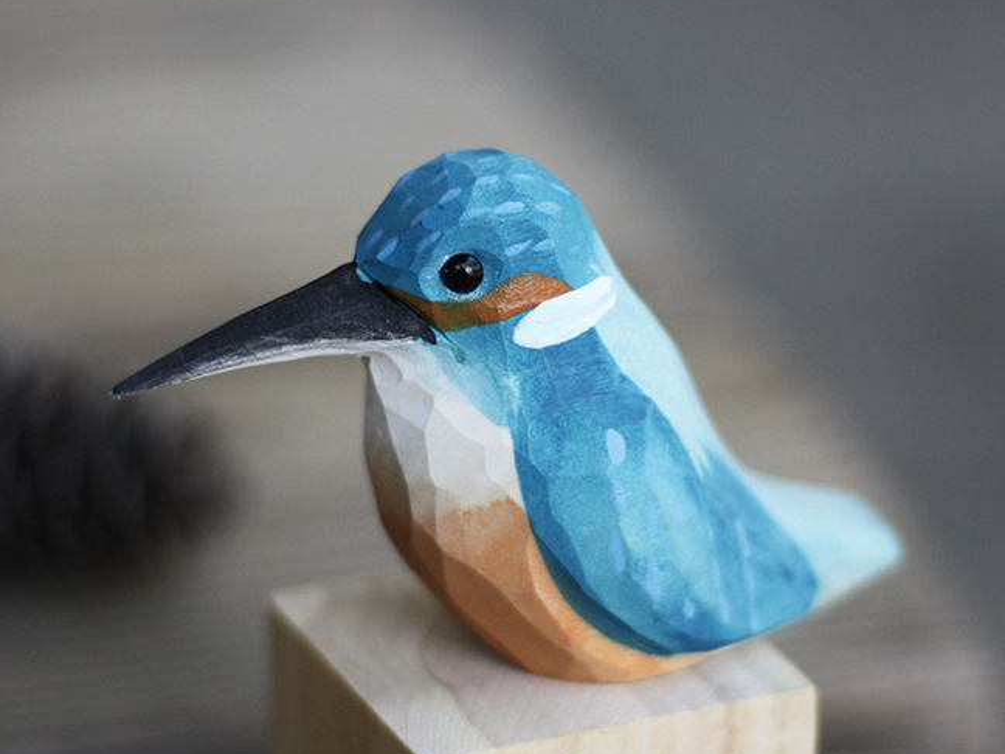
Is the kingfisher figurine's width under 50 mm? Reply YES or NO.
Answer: YES
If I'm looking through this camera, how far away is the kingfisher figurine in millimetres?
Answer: 270
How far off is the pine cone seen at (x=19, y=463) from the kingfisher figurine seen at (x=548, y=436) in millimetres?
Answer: 115
